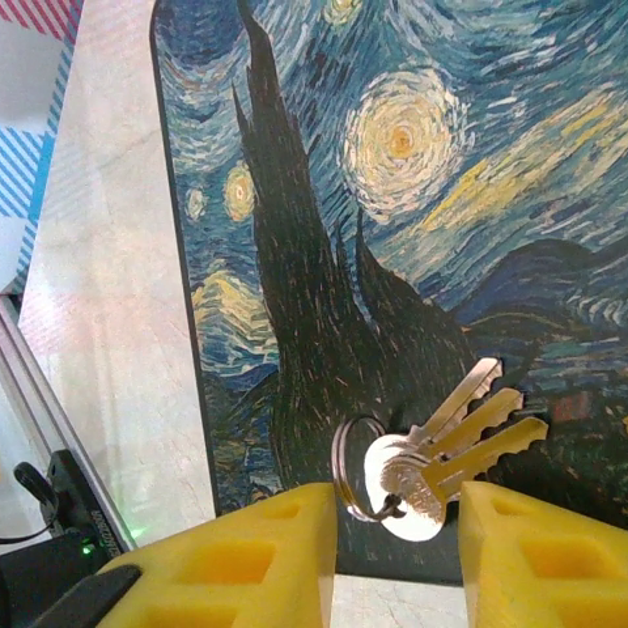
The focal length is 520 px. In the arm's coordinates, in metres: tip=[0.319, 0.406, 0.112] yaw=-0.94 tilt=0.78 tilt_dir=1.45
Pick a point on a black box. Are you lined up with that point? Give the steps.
Black box: at (85, 510)
Where the gripper would land if it went straight down: (420, 498)
Offset right in the image ≈ -0.362 m
Offset up in the image ≈ -0.097 m
Image right, in the arm's axes = (cos(yaw), sin(yaw)) = (cos(-0.94), sin(-0.94)) = (0.590, -0.808)
Image up, in the arm's axes = (-sin(yaw), cos(yaw)) = (0.808, 0.590)
Move = offset right × image right + offset up × image up = -0.362 × (0.590, -0.808) + (-0.097) × (0.808, 0.590) = (-0.292, 0.235) m
Goal = tip + move = (0.319, 0.406) + (-0.292, 0.235) = (0.027, 0.641) m
Distance to move = √((-0.292)² + 0.235²) = 0.375 m
Lined up (within 0.02 m)? 0.375 ≥ 0.02, so no
